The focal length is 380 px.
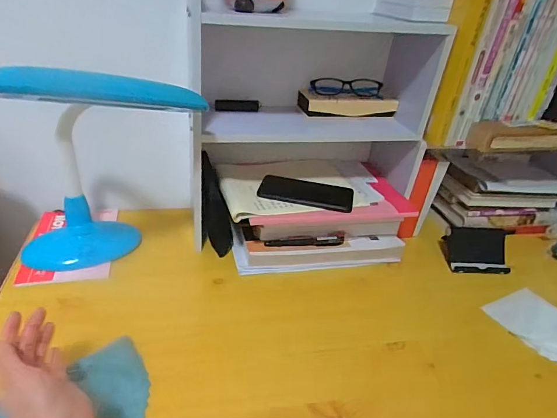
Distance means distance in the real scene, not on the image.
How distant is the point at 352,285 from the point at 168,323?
0.310m

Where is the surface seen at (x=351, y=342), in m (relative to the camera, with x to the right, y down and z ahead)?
(0.103, 0.191, 0.555)

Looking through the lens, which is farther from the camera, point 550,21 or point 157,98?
point 550,21

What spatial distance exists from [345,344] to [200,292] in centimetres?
23.3

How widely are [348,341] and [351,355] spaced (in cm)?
2.5

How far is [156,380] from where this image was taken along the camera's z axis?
0.459 meters

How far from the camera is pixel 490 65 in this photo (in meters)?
0.604

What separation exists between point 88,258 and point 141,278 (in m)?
0.102

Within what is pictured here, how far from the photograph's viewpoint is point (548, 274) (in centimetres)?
78.2

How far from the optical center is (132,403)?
0.426 meters

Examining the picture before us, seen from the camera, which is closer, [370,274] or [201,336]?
[201,336]

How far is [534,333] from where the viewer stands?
0.612 metres

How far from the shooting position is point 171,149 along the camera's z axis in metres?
0.763

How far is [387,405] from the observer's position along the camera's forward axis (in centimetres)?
47.1

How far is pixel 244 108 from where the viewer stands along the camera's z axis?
2.254 ft

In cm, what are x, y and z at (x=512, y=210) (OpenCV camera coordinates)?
(46.6, 0.4, 80.9)

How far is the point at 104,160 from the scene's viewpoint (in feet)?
2.396

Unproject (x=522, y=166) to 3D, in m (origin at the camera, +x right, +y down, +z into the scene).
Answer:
(0.517, -0.091, 0.864)

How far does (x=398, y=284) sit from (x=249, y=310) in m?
0.275

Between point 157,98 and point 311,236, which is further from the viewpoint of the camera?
point 311,236

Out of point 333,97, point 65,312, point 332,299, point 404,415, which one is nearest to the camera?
point 404,415

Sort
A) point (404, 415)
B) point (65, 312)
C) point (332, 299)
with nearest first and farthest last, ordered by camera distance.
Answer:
1. point (404, 415)
2. point (65, 312)
3. point (332, 299)

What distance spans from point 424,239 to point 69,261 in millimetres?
658
